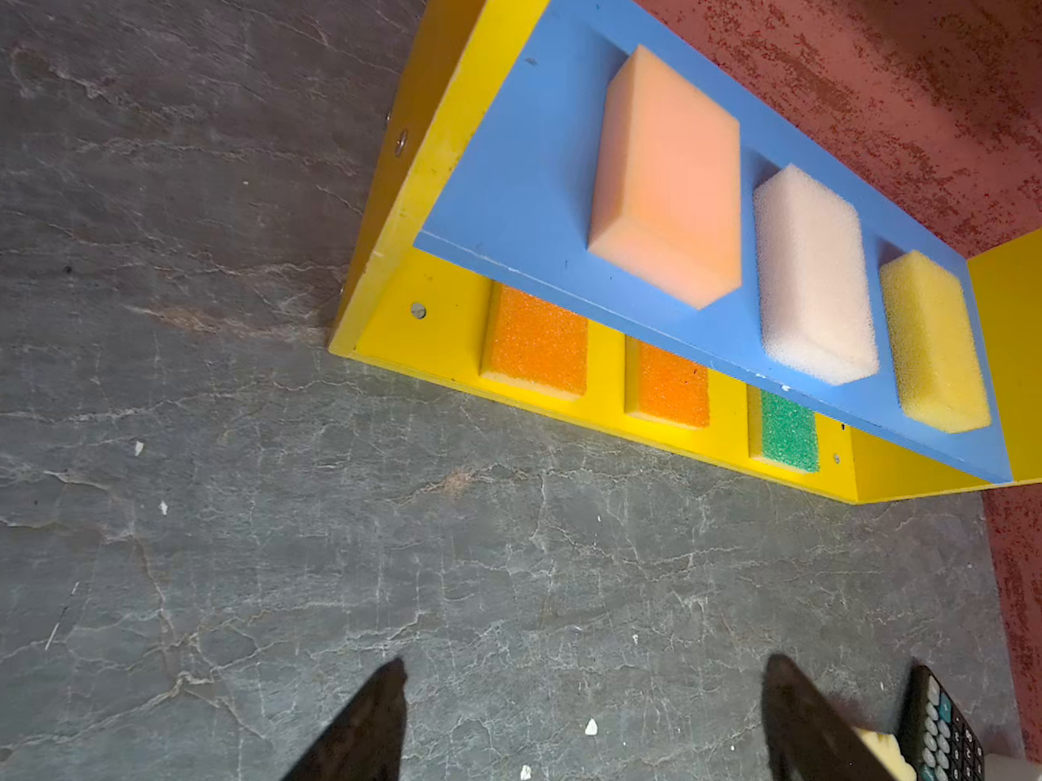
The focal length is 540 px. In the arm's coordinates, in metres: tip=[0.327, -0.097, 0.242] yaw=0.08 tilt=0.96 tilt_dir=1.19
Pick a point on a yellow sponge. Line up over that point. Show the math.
Yellow sponge: pixel (941, 388)
Going straight down, the gripper lands at: (334, 633)
Gap right in the picture ≈ 0.321 m
Gap up in the picture ≈ 0.133 m
Picture right, in the arm's axes = (cos(yaw), sin(yaw)) = (cos(0.08), sin(0.08)) = (0.997, 0.080)
Picture up, in the arm's axes = (-sin(yaw), cos(yaw)) = (-0.080, 0.997)
Move = gap right × picture right + gap up × picture up = 0.321 × (0.997, 0.080) + 0.133 × (-0.080, 0.997) = (0.309, 0.158) m
Goal = tip + move = (0.327, -0.097) + (0.309, 0.158) = (0.636, 0.061) m
Length of the move = √(0.309² + 0.158²) = 0.347 m
Lined up before the move (within 0.02 m)? 0.347 ≥ 0.02, so no
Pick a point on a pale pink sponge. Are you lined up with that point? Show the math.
Pale pink sponge: pixel (666, 213)
Going straight down, the gripper lands at: (334, 633)
Gap right in the picture ≈ 0.083 m
Gap up in the picture ≈ 0.164 m
Picture right, in the arm's axes = (cos(yaw), sin(yaw)) = (cos(0.08), sin(0.08)) = (0.997, 0.080)
Picture up, in the arm's axes = (-sin(yaw), cos(yaw)) = (-0.080, 0.997)
Move = gap right × picture right + gap up × picture up = 0.083 × (0.997, 0.080) + 0.164 × (-0.080, 0.997) = (0.070, 0.170) m
Goal = tip + move = (0.327, -0.097) + (0.070, 0.170) = (0.397, 0.073) m
Length of the move = √(0.070² + 0.170²) = 0.184 m
Lined up (within 0.02 m)? 0.184 ≥ 0.02, so no
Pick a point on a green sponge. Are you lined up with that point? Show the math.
Green sponge: pixel (783, 428)
Going straight down, the gripper lands at: (334, 633)
Gap right in the picture ≈ 0.340 m
Gap up in the picture ≈ 0.143 m
Picture right, in the arm's axes = (cos(yaw), sin(yaw)) = (cos(0.08), sin(0.08)) = (0.997, 0.080)
Picture up, in the arm's axes = (-sin(yaw), cos(yaw)) = (-0.080, 0.997)
Move = gap right × picture right + gap up × picture up = 0.340 × (0.997, 0.080) + 0.143 × (-0.080, 0.997) = (0.328, 0.170) m
Goal = tip + move = (0.327, -0.097) + (0.328, 0.170) = (0.655, 0.073) m
Length of the move = √(0.328² + 0.170²) = 0.369 m
Lined up (within 0.02 m)? 0.369 ≥ 0.02, so no
